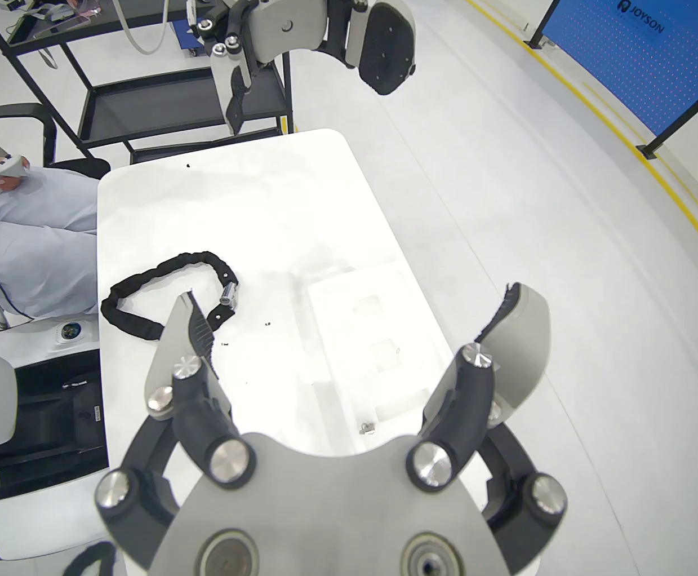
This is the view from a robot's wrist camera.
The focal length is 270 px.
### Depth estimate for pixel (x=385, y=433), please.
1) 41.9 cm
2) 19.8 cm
1)

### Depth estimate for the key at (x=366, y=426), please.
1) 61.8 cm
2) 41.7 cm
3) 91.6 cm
2)

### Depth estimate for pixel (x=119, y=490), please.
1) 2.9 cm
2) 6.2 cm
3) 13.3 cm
2)

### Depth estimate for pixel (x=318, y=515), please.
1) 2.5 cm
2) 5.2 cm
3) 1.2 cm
2)

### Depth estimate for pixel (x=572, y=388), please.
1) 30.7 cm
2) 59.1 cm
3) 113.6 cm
3)

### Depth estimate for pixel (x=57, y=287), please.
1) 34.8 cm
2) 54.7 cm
2)

